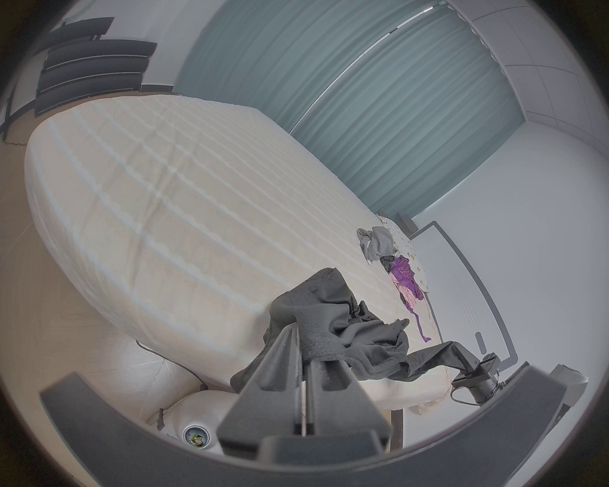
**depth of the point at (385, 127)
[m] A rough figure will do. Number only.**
1.3

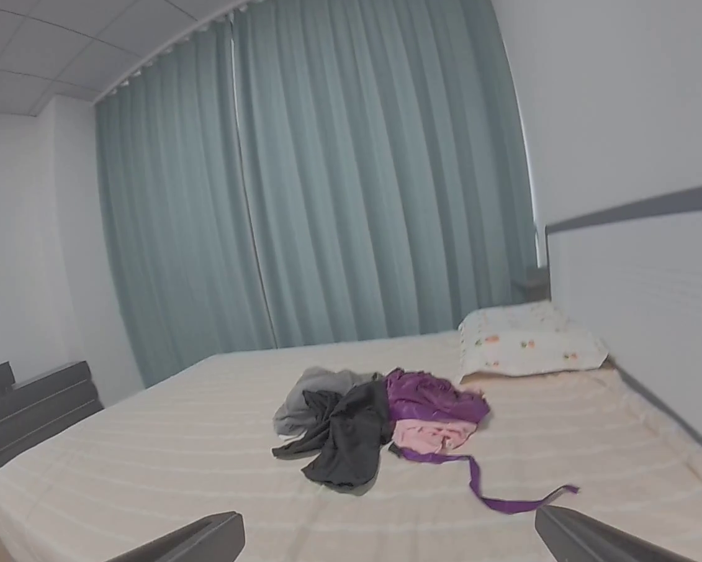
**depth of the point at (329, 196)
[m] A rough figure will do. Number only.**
1.9

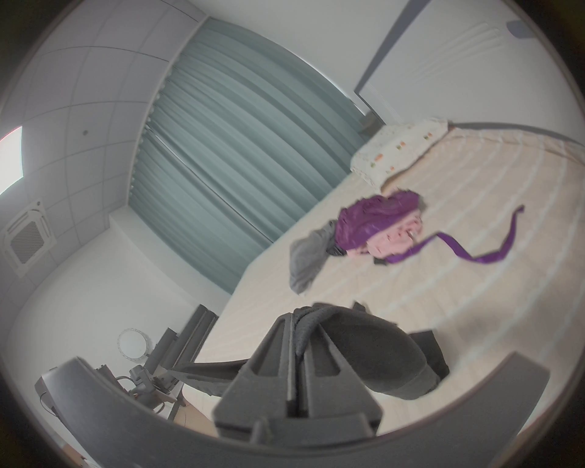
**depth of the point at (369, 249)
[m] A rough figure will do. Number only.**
0.4

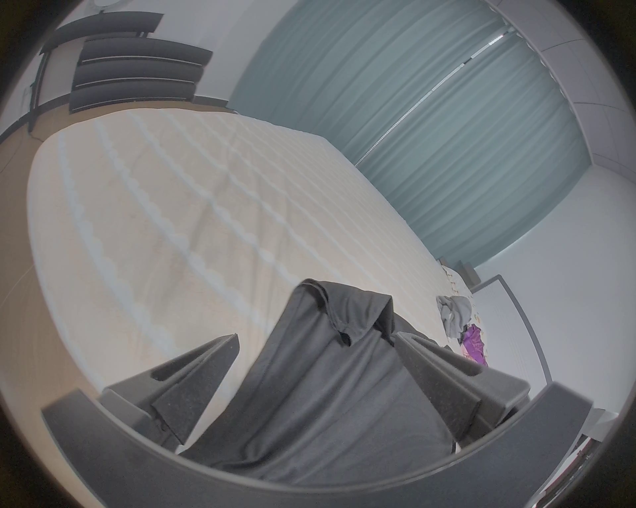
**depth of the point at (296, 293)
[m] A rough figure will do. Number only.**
0.2

